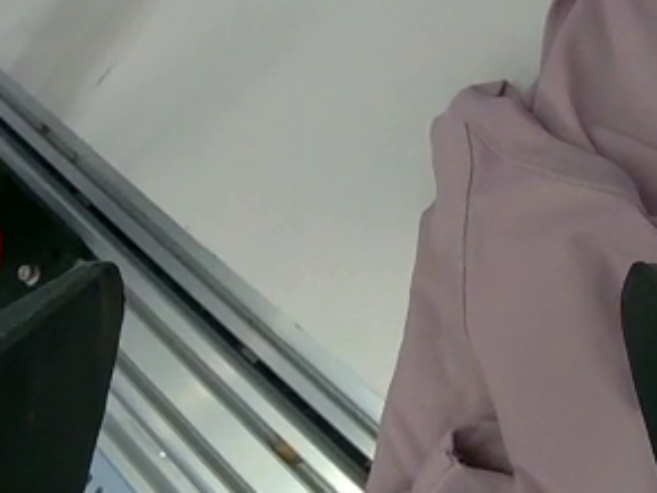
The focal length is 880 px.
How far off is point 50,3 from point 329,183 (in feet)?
0.98

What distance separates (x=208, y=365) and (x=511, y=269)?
20.7cm

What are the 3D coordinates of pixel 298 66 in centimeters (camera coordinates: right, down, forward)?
(-1.8, -10.9, 52.6)

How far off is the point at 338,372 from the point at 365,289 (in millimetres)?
45

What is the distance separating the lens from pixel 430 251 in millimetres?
435

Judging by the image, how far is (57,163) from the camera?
0.61m

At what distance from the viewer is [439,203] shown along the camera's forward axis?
0.41 metres

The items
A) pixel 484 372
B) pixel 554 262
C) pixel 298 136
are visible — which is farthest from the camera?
pixel 298 136

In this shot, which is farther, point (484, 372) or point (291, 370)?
point (291, 370)

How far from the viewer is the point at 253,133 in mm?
529

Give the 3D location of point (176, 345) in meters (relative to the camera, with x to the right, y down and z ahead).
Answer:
(-0.087, 0.056, 0.520)

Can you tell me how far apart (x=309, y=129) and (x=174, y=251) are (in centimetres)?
11.2

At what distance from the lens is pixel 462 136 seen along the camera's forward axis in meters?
0.41

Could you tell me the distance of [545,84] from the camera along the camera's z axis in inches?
16.37

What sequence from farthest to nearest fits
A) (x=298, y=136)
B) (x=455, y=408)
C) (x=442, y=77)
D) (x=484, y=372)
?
(x=298, y=136), (x=442, y=77), (x=455, y=408), (x=484, y=372)

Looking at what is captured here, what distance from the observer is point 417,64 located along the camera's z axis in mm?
486

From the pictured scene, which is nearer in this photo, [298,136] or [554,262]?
[554,262]

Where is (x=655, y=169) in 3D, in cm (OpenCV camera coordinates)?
(14.7, -3.4, 38.5)

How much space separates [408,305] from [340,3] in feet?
0.63

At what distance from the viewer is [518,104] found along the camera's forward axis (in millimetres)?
413

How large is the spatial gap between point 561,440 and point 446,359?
8.3 centimetres

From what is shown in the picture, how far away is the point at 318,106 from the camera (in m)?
0.51
